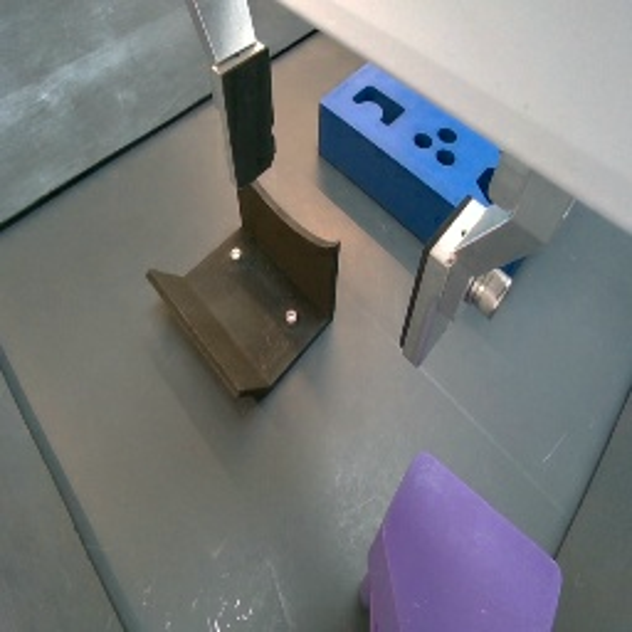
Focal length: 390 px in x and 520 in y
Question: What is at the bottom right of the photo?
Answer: It is a smooth purple object with a sloped, rounded shape, partly cut off by the edge.

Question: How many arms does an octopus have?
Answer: Eight

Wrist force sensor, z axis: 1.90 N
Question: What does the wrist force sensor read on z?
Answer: 1.90 N

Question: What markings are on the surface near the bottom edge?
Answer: There are small pale scuffs and scratches on the grey surface.

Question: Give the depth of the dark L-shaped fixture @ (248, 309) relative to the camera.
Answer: The dark L-shaped fixture @ (248, 309) sits about 34 cm away.

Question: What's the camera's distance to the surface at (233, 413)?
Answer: The surface at (233, 413) sits about 31 cm away.

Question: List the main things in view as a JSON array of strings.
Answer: ["dark bracket-like holder", "blue block with cutouts", "purple object", "metal gripper fingers", "grey surface"]

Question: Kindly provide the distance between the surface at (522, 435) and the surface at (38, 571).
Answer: roughly 34 cm

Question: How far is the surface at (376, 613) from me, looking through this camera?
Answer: Somewhere near 14 cm.

